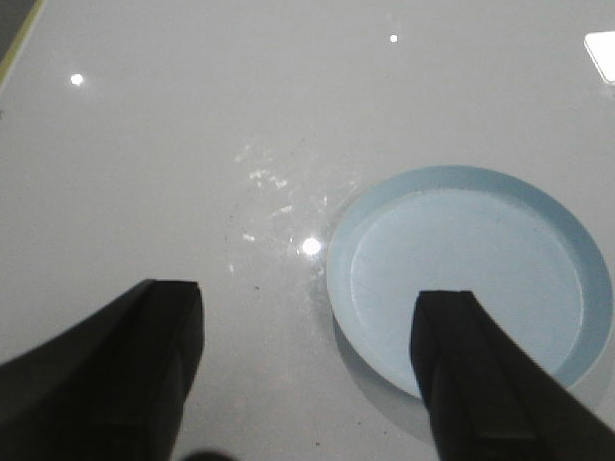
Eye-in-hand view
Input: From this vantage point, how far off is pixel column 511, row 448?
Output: 2.8 inches
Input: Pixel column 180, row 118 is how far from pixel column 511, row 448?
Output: 17.8 inches
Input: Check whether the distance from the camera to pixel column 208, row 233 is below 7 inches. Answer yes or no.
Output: no
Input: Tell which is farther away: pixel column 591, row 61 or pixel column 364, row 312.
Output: pixel column 591, row 61
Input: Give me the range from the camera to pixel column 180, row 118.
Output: 18.6 inches
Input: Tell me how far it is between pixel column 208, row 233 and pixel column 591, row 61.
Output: 15.2 inches
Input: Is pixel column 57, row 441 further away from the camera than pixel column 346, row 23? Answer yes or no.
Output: no
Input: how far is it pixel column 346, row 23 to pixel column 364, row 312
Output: 13.2 inches
